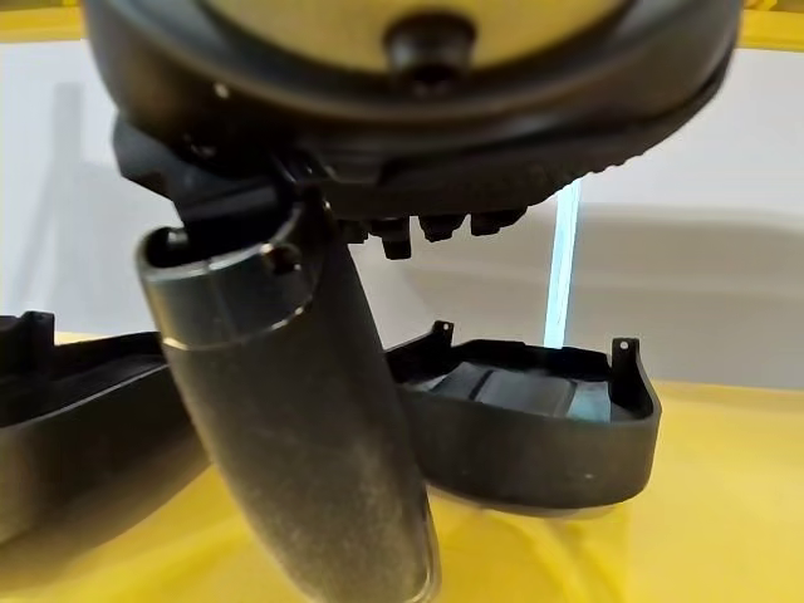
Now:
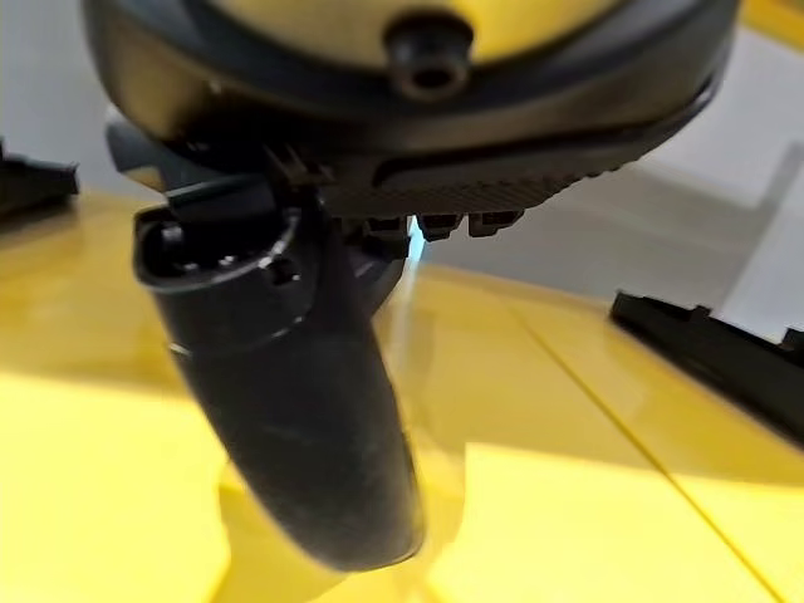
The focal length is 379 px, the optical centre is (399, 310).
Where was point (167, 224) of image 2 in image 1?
on the gripper
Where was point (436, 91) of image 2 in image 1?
on the gripper
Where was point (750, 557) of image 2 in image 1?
out of view
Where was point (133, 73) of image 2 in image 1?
on the gripper
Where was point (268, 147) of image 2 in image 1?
on the gripper
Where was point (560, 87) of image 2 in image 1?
on the gripper
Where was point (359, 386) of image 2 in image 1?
on the gripper
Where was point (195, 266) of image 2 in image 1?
on the gripper
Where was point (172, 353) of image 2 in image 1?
on the gripper
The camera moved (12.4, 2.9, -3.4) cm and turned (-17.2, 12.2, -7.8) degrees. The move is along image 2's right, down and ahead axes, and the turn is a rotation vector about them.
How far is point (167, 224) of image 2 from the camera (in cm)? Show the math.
Match in image 1: it moves with the camera, so can't triangulate
Depth by eye ≈ 5.5 cm
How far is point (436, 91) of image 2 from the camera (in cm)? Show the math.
Match in image 1: it moves with the camera, so can't triangulate
Depth by eye ≈ 4.5 cm
